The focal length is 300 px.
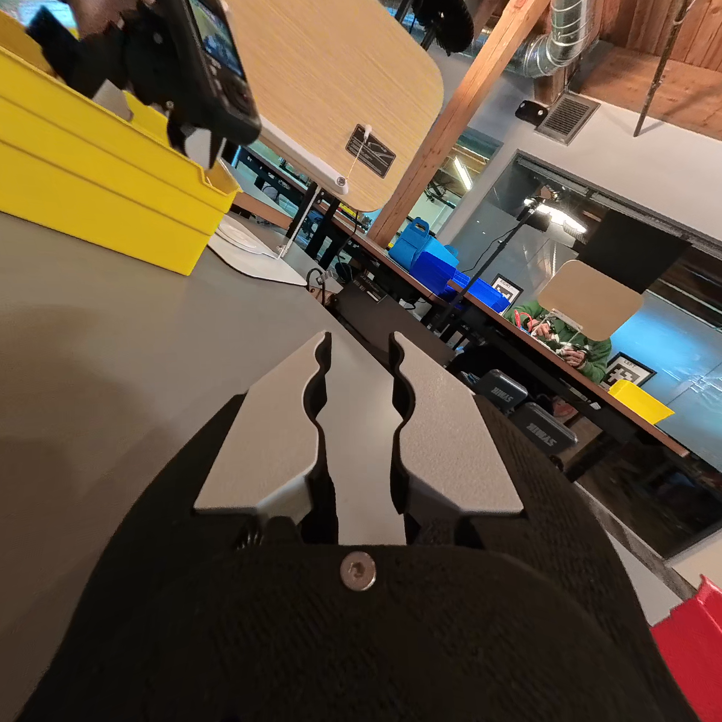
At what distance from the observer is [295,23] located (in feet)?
1.271

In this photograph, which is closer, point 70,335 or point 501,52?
point 70,335

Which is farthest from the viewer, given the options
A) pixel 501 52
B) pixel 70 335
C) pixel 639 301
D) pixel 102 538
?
pixel 501 52

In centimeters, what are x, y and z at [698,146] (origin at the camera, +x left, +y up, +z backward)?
(-296.6, 188.4, -265.9)

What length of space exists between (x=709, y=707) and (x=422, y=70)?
2.123 feet

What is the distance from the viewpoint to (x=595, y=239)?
4.107 feet

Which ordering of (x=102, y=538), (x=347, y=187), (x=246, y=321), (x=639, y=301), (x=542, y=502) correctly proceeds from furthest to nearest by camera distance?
1. (x=639, y=301)
2. (x=347, y=187)
3. (x=246, y=321)
4. (x=102, y=538)
5. (x=542, y=502)

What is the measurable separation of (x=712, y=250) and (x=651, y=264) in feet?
8.491

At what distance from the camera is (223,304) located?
30.7 cm

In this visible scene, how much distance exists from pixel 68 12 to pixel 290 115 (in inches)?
13.92

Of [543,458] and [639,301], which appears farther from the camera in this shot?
[639,301]

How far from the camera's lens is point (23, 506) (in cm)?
10.8

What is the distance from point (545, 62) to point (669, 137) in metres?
1.413

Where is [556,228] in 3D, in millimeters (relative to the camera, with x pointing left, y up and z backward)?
(-895, 606, -1388)

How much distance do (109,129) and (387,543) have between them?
33.5cm

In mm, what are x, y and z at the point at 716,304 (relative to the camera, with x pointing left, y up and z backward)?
(-3136, 503, -2672)

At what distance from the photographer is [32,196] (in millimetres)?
220

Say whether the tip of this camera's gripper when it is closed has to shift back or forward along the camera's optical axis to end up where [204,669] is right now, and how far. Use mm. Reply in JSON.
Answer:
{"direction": "back", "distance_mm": 113}

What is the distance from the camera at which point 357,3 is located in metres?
0.398

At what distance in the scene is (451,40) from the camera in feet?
5.587

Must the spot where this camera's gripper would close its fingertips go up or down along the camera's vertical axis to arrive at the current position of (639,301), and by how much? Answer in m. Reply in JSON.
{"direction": "up", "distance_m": 0.225}

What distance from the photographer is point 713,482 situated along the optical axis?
106.20 inches

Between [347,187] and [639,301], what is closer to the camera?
[347,187]

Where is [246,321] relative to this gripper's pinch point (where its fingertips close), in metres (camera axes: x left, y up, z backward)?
(0.116, 0.027, -0.153)

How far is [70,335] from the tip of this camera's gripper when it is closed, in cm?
16.8

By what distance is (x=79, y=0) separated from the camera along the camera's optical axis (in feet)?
0.738

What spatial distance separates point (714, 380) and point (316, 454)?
160.38 inches
